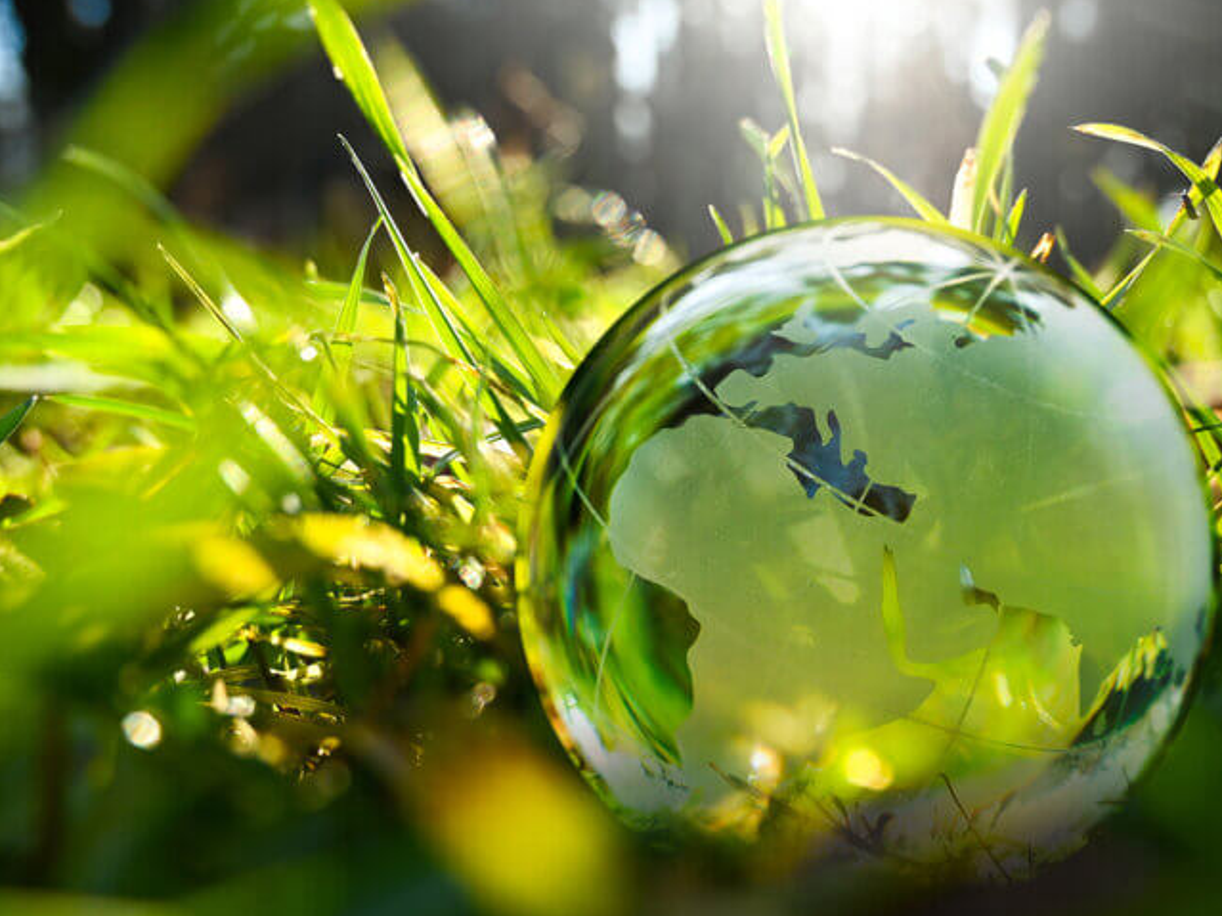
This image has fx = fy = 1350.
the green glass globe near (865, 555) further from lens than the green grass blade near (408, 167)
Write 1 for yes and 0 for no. 0
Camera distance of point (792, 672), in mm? 96 mm, roughly.
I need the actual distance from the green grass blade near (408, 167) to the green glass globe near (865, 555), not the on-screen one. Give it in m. Straight line: 0.072 m.
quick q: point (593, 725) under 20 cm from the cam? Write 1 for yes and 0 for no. 1
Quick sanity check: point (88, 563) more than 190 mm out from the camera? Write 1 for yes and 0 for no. 0
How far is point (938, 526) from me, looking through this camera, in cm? Maybe 10.0 cm.
